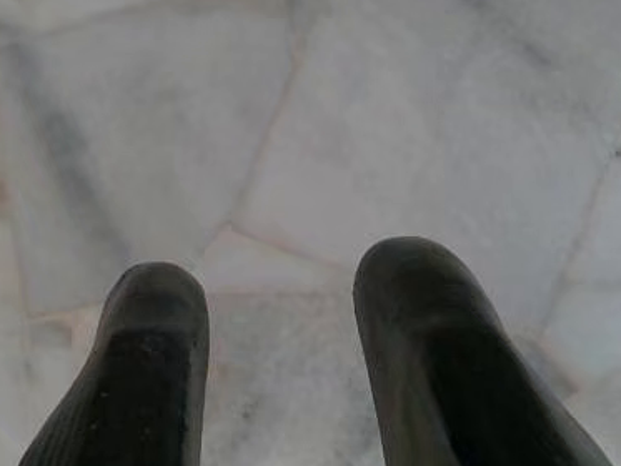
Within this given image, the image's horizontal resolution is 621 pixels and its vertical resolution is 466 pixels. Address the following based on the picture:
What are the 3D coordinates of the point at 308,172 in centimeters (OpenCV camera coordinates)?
(-0.3, -5.9, 67.6)

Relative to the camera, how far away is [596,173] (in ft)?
2.144

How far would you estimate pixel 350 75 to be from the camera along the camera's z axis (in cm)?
68.4

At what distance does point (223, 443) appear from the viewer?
0.653 meters

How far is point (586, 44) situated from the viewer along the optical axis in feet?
2.194

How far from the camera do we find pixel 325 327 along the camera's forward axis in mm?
658

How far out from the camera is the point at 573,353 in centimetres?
63.6

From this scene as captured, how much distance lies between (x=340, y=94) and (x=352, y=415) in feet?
1.025

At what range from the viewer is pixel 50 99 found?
0.711m

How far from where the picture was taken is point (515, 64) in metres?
0.671

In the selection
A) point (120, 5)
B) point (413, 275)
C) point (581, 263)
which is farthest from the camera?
point (120, 5)

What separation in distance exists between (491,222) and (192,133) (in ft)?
1.003

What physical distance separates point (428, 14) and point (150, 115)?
0.295 meters

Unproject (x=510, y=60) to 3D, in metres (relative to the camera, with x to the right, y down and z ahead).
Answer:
(0.187, -0.163, 0.672)

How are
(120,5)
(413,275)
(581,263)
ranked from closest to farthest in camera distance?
(413,275) < (581,263) < (120,5)

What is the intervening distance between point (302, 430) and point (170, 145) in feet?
1.030

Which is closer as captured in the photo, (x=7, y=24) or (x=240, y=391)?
(x=240, y=391)

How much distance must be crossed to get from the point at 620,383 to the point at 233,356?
35.2 centimetres

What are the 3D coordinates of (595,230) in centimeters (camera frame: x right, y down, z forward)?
(25.7, -0.1, 64.8)

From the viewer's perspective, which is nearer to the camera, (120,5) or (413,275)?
(413,275)

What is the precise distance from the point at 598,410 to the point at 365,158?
311mm

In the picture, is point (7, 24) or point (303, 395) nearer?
point (303, 395)

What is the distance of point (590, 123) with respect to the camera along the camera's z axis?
659 mm
